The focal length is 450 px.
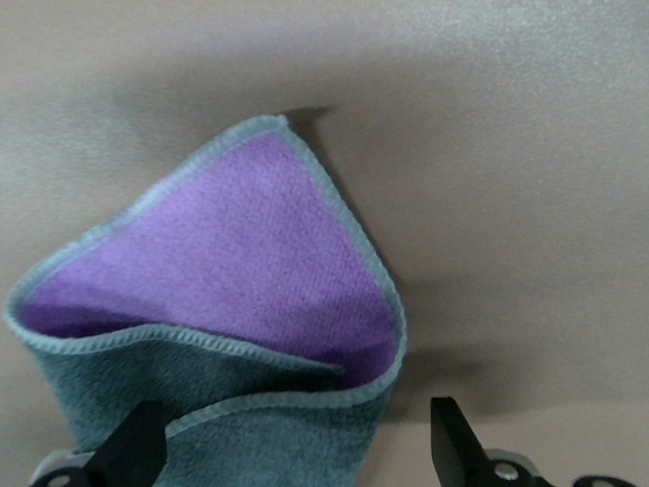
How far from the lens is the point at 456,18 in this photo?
118 mm

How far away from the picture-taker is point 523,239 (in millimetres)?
135

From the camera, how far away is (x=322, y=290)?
0.146 m

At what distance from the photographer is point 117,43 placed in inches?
5.20

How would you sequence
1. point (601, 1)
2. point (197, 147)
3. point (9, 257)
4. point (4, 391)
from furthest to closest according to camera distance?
1. point (4, 391)
2. point (9, 257)
3. point (197, 147)
4. point (601, 1)

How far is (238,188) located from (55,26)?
0.072m

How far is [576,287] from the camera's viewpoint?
0.138 meters

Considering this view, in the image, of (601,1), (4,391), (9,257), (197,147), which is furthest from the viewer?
(4,391)

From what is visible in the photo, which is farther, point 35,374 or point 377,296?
point 35,374

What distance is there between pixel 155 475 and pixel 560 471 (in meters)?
0.140

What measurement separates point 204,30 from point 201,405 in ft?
0.397

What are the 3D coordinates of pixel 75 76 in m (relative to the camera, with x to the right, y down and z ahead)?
(-0.076, -0.051, 0.137)

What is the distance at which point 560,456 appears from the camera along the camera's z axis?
15.9cm

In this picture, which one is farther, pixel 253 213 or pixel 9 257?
pixel 9 257

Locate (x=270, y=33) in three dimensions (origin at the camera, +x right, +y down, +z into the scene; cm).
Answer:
(-1.5, -5.9, 12.5)

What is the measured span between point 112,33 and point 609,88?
0.140 metres

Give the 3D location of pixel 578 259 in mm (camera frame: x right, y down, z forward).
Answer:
(77, 5, 135)

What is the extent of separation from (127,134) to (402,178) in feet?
0.282

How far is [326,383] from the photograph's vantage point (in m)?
0.155

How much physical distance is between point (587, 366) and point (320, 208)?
0.101 metres

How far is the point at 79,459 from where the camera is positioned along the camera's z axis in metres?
0.155

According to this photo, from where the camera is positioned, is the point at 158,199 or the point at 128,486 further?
the point at 158,199

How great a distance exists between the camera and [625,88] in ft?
0.387
